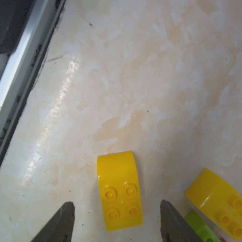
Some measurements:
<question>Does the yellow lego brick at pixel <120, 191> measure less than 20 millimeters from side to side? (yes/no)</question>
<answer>No</answer>
